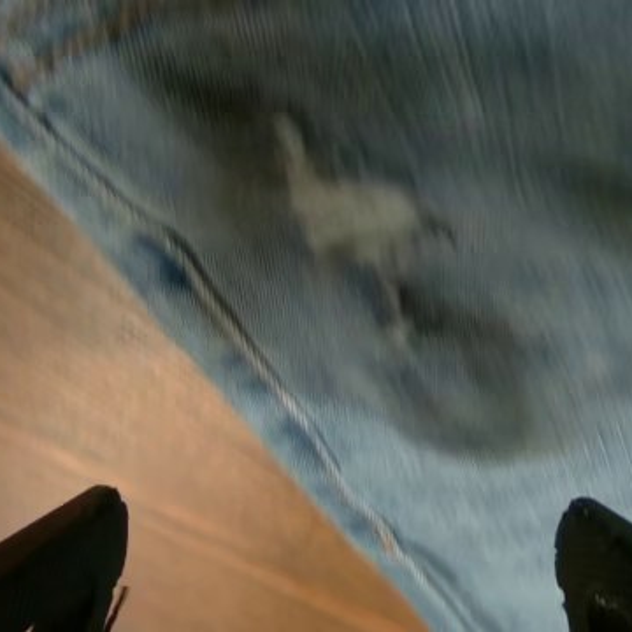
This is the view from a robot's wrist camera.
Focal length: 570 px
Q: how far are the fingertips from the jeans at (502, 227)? roughly 2.3 in
